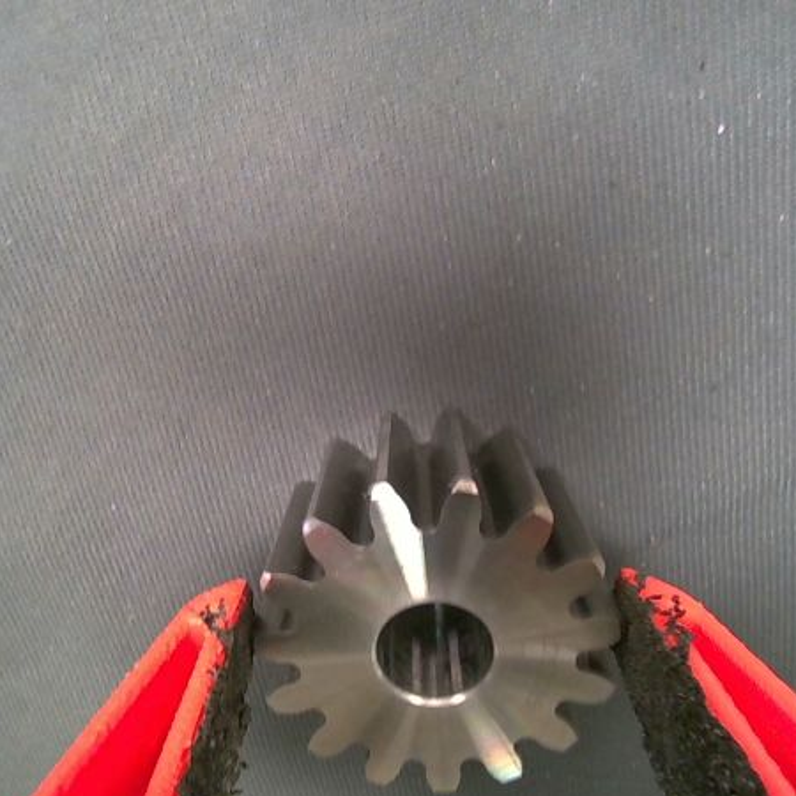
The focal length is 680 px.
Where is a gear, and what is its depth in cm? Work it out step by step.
Position in the image: (384, 611)
Edges: (262, 591), (615, 612)
Apparent size = sqrt((615 - 262)**2 + (612 - 591)**2) = 354 px
Real size ~ 4.3 cm
Depth = focal length * real size / apparent size = 680 * 4.3 / 354 = 8.3 cm
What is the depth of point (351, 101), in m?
0.09
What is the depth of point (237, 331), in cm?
10.3
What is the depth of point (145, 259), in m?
0.10
